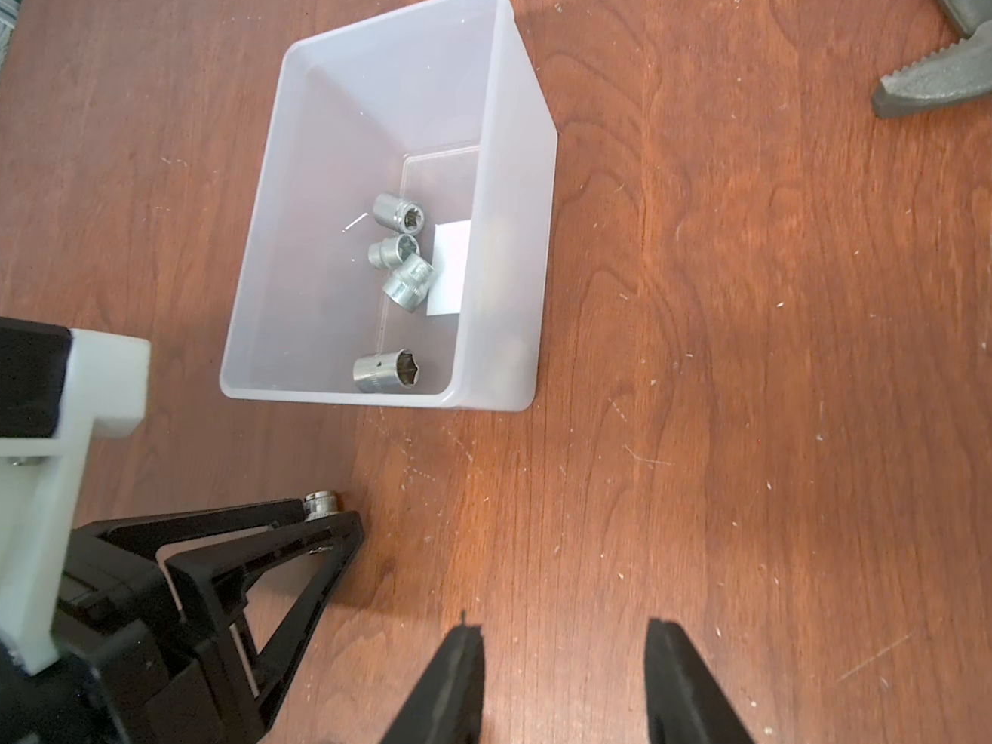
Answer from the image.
What advance is still needed to bring the fingertips level with the white bracket @ x=17, y=485 (millimeters)? 45
For alignment with the white bracket @ x=17, y=485, what lateral step should the arm take (millimeters)? Use signs: + is left. 149
